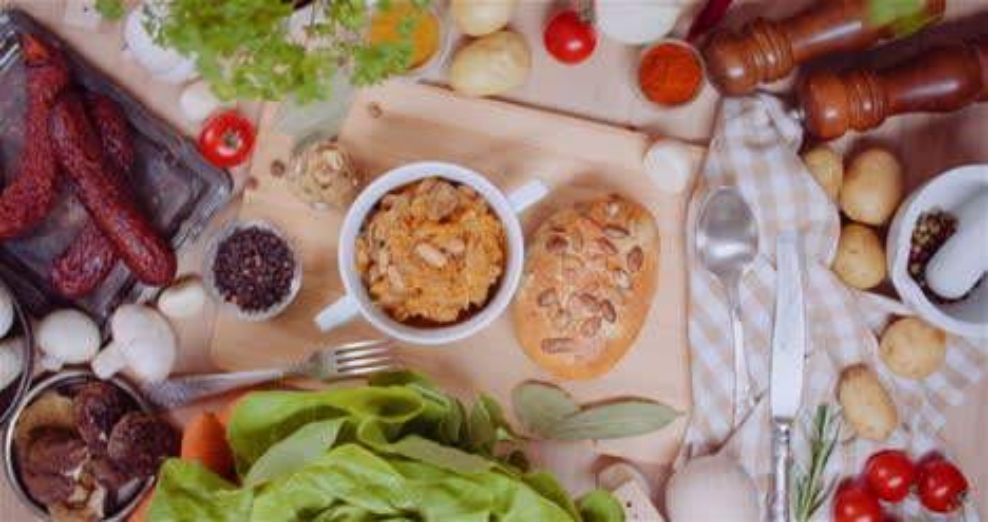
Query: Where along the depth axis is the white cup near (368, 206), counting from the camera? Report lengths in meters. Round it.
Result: Approximately 0.94 m.
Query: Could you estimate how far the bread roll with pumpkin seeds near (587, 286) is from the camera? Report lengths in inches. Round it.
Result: Approximately 37 in.
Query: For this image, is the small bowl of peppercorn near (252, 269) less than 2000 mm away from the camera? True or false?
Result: True.
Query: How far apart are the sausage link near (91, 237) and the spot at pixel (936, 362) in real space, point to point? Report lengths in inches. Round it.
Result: Approximately 24 in.
